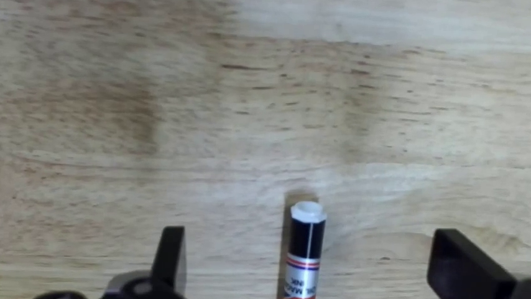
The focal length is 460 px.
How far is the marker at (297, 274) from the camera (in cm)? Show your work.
Physical size ~ 1.4 cm
Edge pixels: (286, 273), (317, 276)
Size in pixels = sqrt((317 - 286)**2 + (276 - 273)**2) = 31 px
Depth = focal length * physical size / size in pixels = 460 * 1.4 / 31 = 20.8 cm
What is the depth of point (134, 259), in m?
0.217
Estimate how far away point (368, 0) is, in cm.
18.2
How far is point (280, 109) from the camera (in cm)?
19.6
